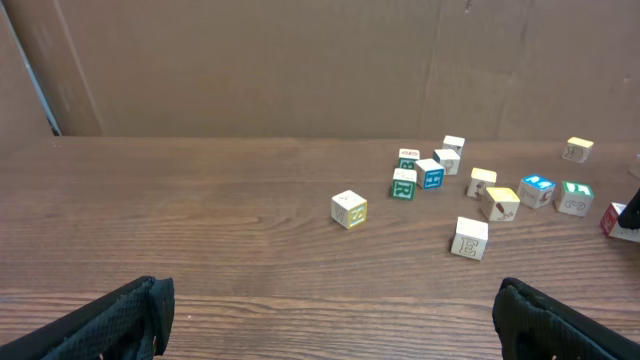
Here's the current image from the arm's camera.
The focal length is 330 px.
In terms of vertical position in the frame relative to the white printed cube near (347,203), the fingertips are further down.
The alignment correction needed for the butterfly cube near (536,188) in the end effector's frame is 27.3 cm to the right and 11.6 cm down.
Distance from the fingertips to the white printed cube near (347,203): 28.6 cm.
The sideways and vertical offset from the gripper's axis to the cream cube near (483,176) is 21.7 cm to the right and 11.2 cm down.
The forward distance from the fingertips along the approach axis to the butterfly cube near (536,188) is 29.3 cm.
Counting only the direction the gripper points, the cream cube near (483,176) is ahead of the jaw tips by 32.0 cm.
